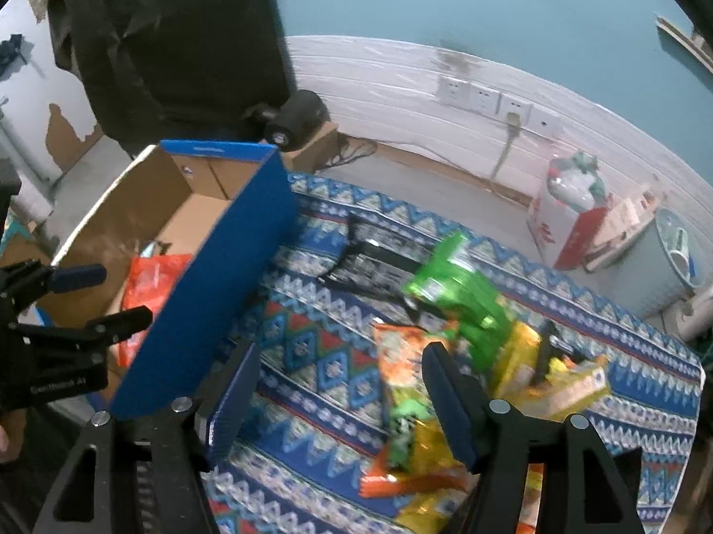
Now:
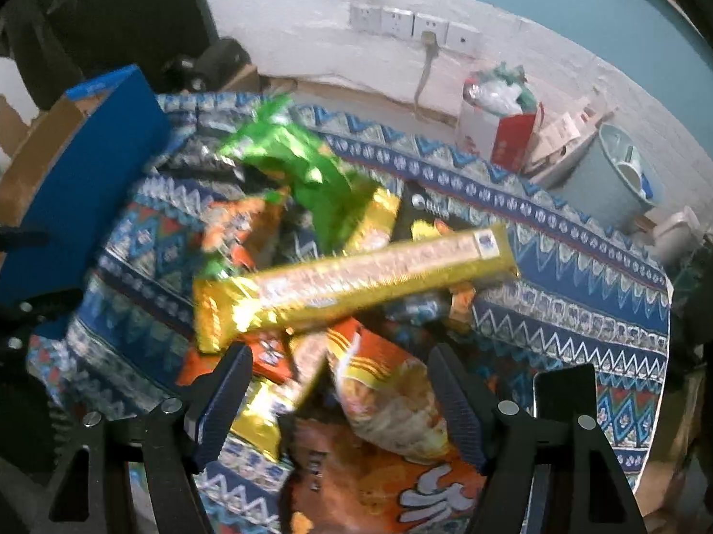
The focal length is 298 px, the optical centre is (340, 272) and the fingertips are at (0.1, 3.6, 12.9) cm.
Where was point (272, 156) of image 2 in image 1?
[461, 303]
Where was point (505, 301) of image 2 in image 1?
[592, 406]
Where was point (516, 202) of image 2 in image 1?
[609, 327]
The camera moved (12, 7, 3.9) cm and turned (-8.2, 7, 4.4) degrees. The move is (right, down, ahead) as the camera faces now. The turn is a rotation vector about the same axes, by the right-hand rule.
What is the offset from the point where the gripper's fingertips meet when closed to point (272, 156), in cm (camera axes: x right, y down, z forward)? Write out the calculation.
Same point in image 1: (461, 303)
Lens distortion: too large to triangulate
Depth ≈ 20.1 cm
Right of the camera ≈ -4.9 cm
Down from the camera ≈ -8.4 cm
From the fingertips = (right, down, depth) - fingertips = (-4.9, -8.4, 20.1) - (0.1, 3.6, 12.9) = (-5.0, -12.0, 7.2) cm
Between the fingers? no
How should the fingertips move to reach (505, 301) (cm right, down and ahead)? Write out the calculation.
Same point in image 1: (592, 406)
Lens distortion: too large to triangulate
Depth ≈ 22.7 cm
Right of the camera ≈ 14.3 cm
Down from the camera ≈ 2.5 cm
From the fingertips = (right, down, depth) - fingertips = (14.3, 2.5, 22.7) - (0.1, 3.6, 12.9) = (14.2, -1.1, 9.8) cm
Between the fingers? no
